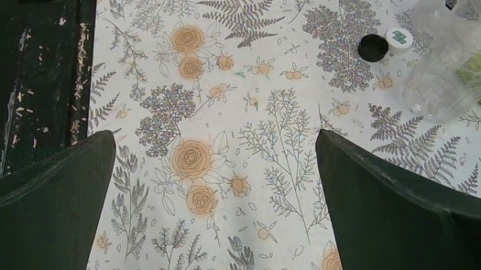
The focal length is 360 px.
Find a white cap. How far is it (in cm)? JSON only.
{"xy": [399, 38], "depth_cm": 39.3}
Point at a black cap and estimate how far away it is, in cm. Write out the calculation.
Location: (374, 47)
Edge pixels: (360, 41), (385, 54)
Apparent size = √((385 - 360)² + (54 - 41)²) = 28 px
True size ≈ 3.0 cm
Depth = focal length × true size / apparent size = 360 × 3.0 / 28 = 38.6 cm
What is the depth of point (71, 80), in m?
0.422
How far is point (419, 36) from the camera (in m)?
0.402
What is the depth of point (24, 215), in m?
0.081
